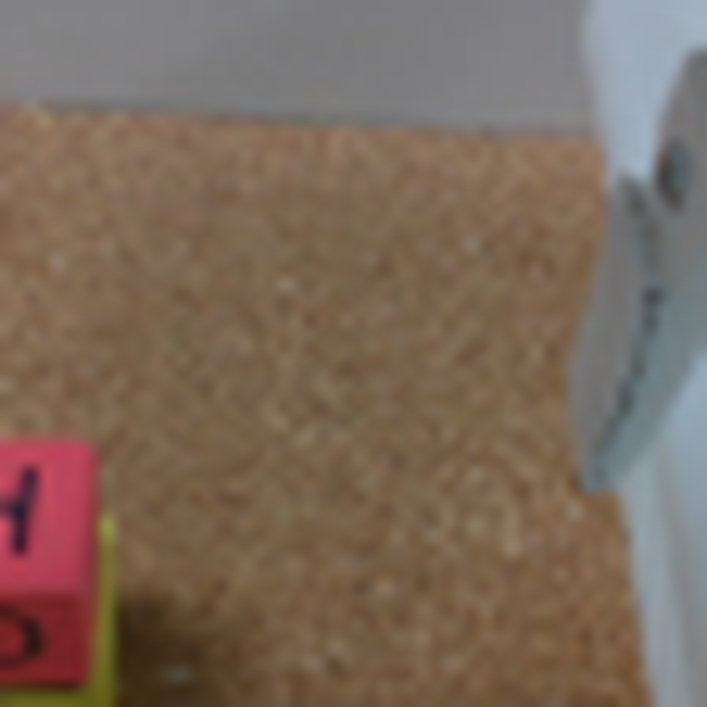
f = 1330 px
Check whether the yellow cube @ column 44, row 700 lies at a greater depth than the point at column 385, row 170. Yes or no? No.
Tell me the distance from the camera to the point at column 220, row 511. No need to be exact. 0.33 m.
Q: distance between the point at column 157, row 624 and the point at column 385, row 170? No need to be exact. 0.18 m.
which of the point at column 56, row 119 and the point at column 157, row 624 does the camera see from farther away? The point at column 56, row 119.
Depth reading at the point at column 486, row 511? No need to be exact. 0.34 m.
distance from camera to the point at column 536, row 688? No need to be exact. 0.31 m.
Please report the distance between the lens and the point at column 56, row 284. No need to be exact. 0.38 m.
